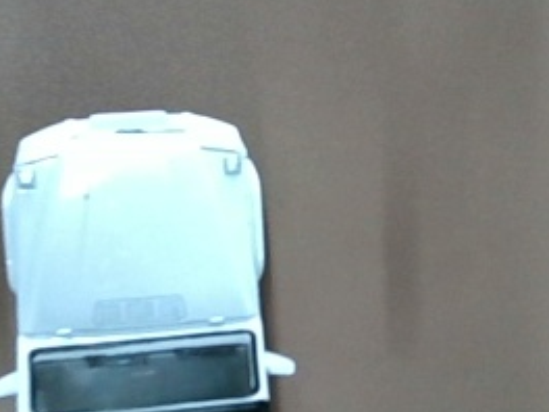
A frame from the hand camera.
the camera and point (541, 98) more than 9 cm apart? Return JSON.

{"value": true}

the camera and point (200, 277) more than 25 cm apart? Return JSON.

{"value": false}

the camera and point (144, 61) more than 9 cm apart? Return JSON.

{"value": true}

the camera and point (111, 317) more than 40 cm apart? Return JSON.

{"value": false}

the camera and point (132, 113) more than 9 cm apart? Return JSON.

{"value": true}

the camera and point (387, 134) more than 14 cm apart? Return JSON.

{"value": true}

